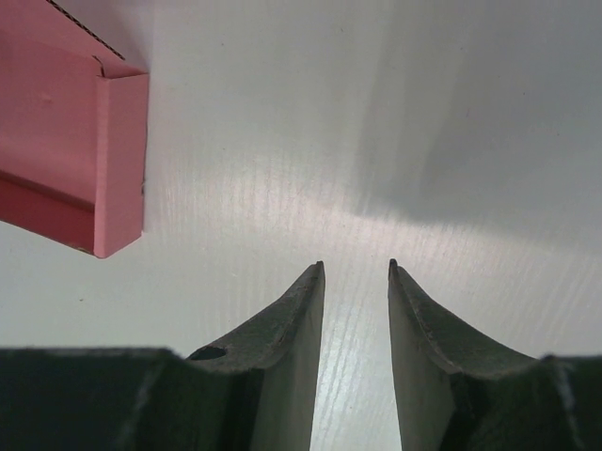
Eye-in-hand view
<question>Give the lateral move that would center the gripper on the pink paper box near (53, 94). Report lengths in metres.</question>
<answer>For the pink paper box near (53, 94): 0.13 metres left.</answer>
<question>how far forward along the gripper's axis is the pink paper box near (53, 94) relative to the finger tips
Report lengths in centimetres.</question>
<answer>About 8 centimetres along the axis.</answer>
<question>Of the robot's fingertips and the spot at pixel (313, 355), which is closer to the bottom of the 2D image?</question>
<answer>The spot at pixel (313, 355) is nearer the bottom of the 2D image than the robot's fingertips.</answer>
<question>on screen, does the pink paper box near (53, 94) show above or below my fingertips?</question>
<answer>In the image, the pink paper box near (53, 94) is above the fingertips.</answer>
